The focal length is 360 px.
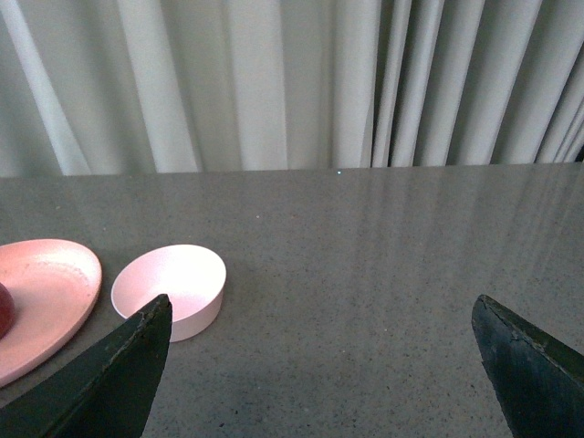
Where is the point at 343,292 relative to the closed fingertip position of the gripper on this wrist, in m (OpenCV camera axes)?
(0.052, 0.058, 0.326)

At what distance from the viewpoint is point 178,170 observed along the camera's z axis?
728 mm

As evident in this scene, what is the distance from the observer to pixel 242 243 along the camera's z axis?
1.686ft

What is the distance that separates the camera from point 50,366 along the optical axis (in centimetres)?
34.5

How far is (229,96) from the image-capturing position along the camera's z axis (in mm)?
661

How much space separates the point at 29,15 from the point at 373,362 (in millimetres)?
684

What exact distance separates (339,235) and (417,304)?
15.7cm

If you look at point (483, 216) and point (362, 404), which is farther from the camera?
point (483, 216)

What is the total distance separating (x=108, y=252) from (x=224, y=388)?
28.4 centimetres

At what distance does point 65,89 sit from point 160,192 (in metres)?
0.232

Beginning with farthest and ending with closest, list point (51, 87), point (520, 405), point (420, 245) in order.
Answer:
point (51, 87)
point (420, 245)
point (520, 405)

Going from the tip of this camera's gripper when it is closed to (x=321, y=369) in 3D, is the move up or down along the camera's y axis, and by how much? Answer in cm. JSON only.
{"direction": "down", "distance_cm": 11.5}

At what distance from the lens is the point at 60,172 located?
29.08 inches

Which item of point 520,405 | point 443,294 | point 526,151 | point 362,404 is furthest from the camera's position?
point 526,151

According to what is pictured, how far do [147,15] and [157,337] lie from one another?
2.018 feet

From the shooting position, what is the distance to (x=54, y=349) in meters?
0.348

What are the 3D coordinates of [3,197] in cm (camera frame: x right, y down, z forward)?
(-51.7, -4.6, 64.3)

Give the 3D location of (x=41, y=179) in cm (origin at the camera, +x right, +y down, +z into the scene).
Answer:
(-49.7, -8.8, 71.2)

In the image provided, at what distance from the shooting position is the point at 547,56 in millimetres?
599

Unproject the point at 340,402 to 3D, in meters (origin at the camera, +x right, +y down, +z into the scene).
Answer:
(0.042, 0.155, 0.312)

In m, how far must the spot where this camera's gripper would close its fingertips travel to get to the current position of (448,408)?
0.276

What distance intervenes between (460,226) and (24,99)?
0.783 meters

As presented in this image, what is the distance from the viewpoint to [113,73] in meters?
0.644

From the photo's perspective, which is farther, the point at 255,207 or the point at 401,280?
the point at 255,207

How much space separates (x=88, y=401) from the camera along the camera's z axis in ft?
0.214

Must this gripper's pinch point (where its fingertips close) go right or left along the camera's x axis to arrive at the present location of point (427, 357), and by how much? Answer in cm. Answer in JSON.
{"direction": "right", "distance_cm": 12.3}

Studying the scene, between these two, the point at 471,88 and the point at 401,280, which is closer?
the point at 401,280
